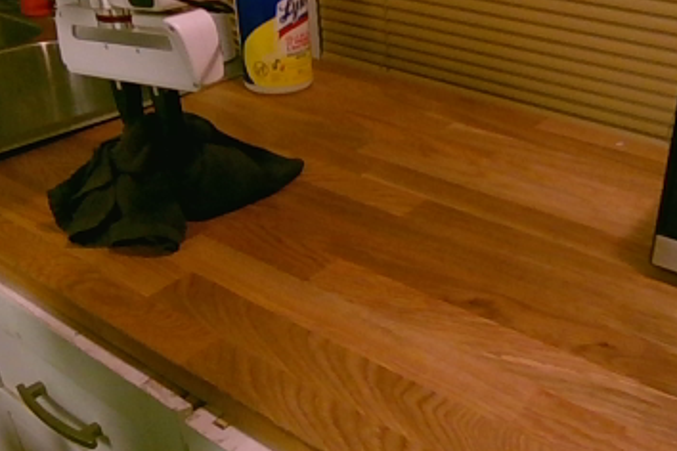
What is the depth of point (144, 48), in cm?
74.0
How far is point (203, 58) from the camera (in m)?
0.722
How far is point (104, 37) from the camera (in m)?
0.765
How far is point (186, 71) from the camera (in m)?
0.724
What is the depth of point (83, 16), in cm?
76.3
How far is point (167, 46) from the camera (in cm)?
72.3
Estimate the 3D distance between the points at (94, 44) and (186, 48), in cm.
13.4
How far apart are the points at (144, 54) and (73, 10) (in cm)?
9.7
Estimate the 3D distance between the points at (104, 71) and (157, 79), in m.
0.078
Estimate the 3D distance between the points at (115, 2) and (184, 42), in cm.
7.4
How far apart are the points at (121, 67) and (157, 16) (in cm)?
9.7
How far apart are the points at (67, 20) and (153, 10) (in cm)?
13.8
